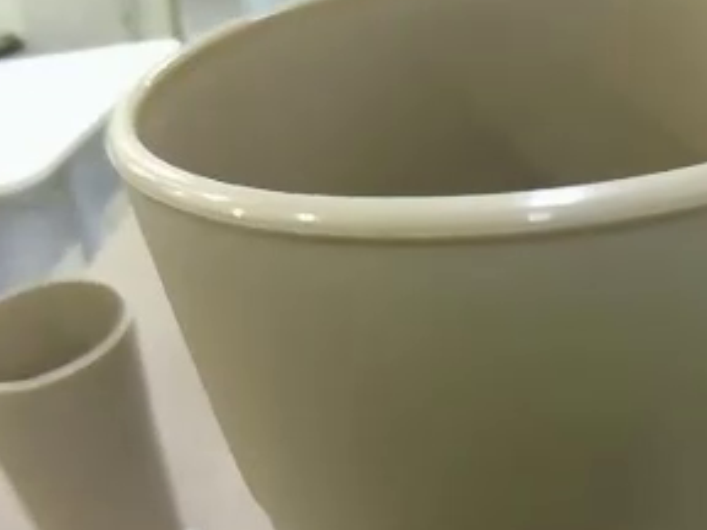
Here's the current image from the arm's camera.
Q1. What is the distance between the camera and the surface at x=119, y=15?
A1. 371.9cm

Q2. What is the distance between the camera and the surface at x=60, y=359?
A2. 40.6cm

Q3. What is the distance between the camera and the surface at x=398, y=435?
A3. 7.1cm

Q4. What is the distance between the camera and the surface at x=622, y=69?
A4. 11.8cm

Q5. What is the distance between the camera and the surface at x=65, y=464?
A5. 35.9cm

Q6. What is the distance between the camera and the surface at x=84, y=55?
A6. 147.6cm

